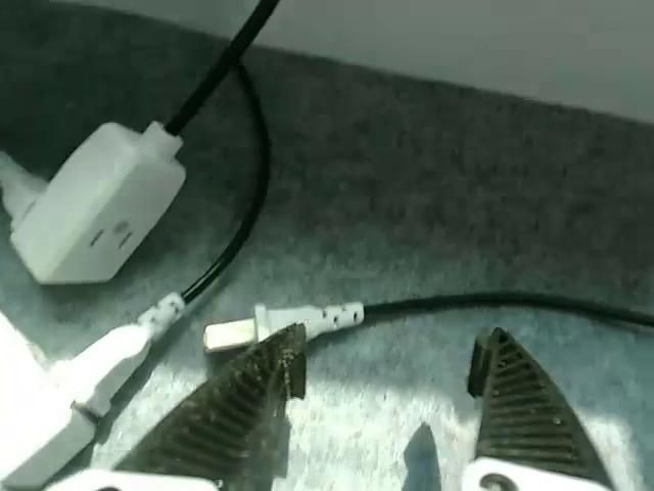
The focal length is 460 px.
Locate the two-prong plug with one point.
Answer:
(307, 320)

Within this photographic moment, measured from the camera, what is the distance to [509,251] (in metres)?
0.20

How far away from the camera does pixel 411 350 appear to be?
0.563ft

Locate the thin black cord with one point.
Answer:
(491, 303)

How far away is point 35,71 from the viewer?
18.9cm

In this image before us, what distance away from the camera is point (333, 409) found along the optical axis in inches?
6.22

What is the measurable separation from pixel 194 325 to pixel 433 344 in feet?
0.29

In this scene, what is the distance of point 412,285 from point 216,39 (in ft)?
0.46

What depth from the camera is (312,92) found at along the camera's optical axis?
0.687 ft

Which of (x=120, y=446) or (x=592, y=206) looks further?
(x=592, y=206)

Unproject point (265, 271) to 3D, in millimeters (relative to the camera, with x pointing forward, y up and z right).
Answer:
(174, -10, -28)

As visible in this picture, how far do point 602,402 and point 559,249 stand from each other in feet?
0.21

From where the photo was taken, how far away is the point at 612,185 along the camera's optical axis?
0.22 m

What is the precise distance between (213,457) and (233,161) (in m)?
0.13

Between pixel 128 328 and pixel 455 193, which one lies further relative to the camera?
pixel 455 193

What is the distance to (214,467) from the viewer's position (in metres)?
0.08

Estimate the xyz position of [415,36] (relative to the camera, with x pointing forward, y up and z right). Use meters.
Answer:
(0.206, 0.093, 0.034)

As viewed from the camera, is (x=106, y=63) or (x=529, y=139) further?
(x=529, y=139)

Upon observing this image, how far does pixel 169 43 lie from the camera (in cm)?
20.5
